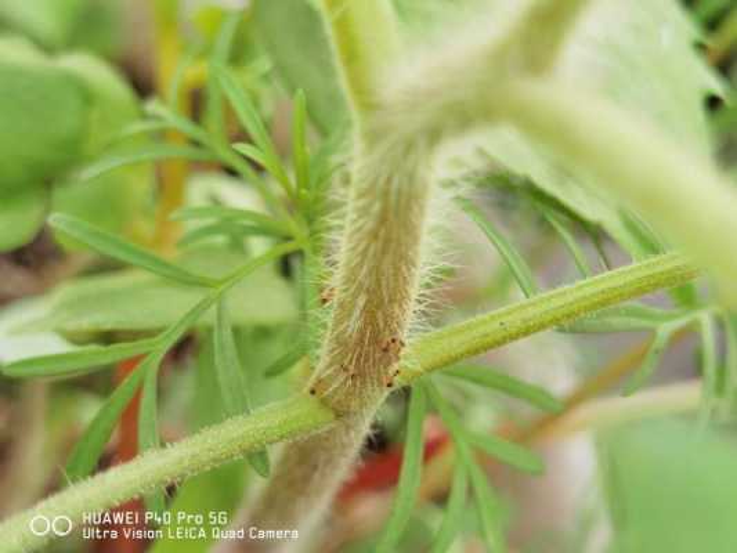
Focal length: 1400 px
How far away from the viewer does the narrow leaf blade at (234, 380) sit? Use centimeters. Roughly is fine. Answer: 18 cm
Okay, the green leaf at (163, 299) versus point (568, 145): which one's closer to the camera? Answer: Point (568, 145)
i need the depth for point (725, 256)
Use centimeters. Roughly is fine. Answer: 11 cm
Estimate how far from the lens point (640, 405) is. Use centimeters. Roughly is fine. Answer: 26 cm
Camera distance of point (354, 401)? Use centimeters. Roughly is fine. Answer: 16 cm
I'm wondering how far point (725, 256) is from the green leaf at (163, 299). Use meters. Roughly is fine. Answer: 0.10 m
